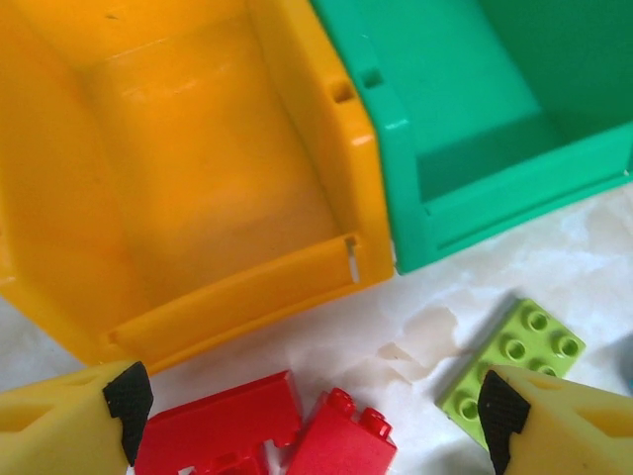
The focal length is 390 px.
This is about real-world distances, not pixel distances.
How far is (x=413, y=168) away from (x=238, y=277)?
0.071m

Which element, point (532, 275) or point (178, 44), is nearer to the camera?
point (532, 275)

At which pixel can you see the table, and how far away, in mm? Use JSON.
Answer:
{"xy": [426, 328], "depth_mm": 181}

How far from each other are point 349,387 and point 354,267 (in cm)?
6.0

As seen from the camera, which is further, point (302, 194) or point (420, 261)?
point (302, 194)

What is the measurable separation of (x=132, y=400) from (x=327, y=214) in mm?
126

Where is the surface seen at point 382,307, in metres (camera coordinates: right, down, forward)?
(0.034, 0.031, 0.183)

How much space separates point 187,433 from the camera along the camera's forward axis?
14.5 centimetres

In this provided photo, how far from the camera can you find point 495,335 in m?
0.172

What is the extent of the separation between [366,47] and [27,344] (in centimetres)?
19.8

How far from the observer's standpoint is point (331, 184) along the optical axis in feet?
0.545

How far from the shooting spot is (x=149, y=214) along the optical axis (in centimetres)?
19.5

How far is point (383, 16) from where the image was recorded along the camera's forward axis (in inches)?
8.43

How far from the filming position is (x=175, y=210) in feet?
0.640

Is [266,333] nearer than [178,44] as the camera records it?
Yes

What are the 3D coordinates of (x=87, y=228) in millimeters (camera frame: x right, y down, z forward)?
(-92, -5, 159)

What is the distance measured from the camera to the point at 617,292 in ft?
0.597

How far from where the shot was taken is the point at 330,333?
181 mm
